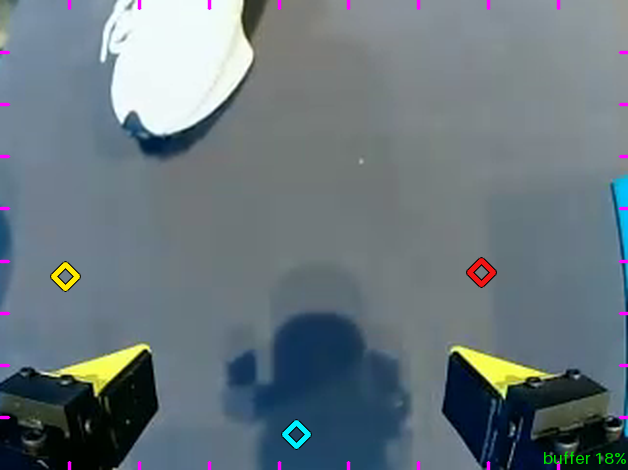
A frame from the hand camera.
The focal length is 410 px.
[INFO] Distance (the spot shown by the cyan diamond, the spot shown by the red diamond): 19.1 cm
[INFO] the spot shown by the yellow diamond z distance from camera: 31.1 cm
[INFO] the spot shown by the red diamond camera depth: 30.5 cm
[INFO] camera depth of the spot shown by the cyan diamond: 29.1 cm
